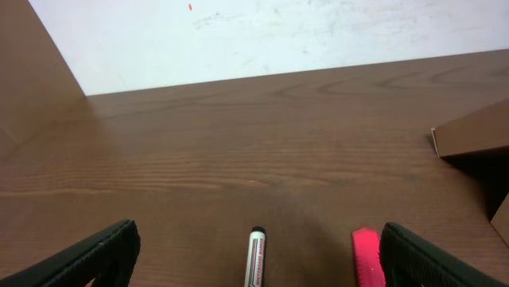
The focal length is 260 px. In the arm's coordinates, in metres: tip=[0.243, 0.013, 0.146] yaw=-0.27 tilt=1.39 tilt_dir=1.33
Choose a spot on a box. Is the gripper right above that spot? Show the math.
Box: pixel (473, 136)
Spot straight below the gripper: below the picture
Gap right in the picture ≈ 0.207 m
Gap up in the picture ≈ 0.157 m
Picture right, in the arm's axes = (cos(yaw), sin(yaw)) = (cos(-0.27), sin(-0.27)) = (0.964, -0.267)
Picture up, in the arm's axes = (-sin(yaw), cos(yaw)) = (0.267, 0.964)
Move = gap right × picture right + gap up × picture up = 0.207 × (0.964, -0.267) + 0.157 × (0.267, 0.964) = (0.241, 0.096) m
Target = tip + move = (0.243, 0.013) + (0.241, 0.096) = (0.484, 0.109) m
Distance to move = √(0.241² + 0.096²) = 0.259 m
Lined up (within 0.02 m)? 0.259 ≥ 0.02, so no
